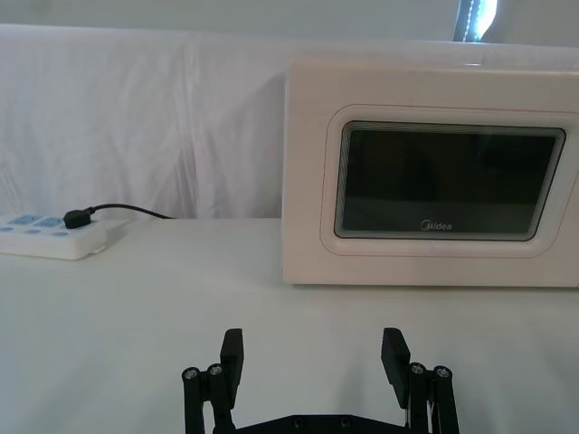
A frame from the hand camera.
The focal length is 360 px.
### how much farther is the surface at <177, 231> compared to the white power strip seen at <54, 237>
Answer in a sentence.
The surface at <177, 231> is farther by 10.5 cm.

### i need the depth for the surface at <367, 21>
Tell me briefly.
Approximately 81.1 cm.

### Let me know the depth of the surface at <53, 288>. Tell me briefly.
Looks like 40.9 cm.

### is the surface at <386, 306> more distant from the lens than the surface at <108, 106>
No.

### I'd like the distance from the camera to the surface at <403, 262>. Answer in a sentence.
I'd say 40.3 cm.

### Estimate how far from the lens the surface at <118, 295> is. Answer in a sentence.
I'd say 40.2 cm.

